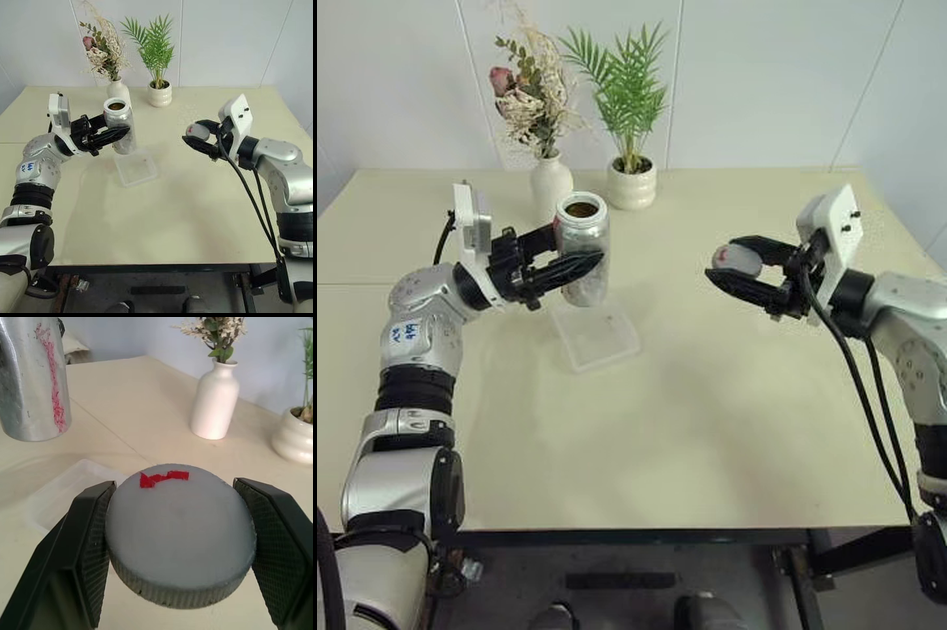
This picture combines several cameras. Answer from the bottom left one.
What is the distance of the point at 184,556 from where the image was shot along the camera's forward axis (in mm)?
71

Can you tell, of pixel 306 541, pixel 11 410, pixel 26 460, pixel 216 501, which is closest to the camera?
pixel 306 541

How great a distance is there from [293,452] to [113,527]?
1.589ft

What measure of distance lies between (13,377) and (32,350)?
0.083ft

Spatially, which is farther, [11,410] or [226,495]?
[11,410]

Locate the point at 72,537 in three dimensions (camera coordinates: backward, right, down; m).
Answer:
(-0.065, -0.021, 0.016)

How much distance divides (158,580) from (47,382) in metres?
0.18

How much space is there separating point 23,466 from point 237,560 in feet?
1.26

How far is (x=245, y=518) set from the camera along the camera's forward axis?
8.2 centimetres

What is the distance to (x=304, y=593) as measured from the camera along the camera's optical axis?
0.199 feet

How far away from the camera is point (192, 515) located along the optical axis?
3.14 inches

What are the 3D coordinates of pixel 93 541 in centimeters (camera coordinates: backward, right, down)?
(-7.0, -1.7, 1.8)

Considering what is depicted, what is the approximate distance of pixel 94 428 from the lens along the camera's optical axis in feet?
1.64

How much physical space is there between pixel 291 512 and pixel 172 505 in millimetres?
34

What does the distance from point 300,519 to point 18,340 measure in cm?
20.8

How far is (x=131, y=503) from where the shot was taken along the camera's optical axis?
84 mm

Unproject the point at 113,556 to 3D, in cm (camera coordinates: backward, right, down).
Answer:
(-7.5, -1.2, 2.4)

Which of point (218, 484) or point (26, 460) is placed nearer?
point (218, 484)

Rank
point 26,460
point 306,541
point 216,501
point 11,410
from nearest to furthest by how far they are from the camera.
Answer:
point 306,541 < point 216,501 < point 11,410 < point 26,460

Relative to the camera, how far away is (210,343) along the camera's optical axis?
0.45 meters

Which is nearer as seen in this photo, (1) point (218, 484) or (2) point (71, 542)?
(2) point (71, 542)

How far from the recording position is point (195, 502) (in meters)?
0.08

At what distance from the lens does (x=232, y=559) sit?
7.1cm
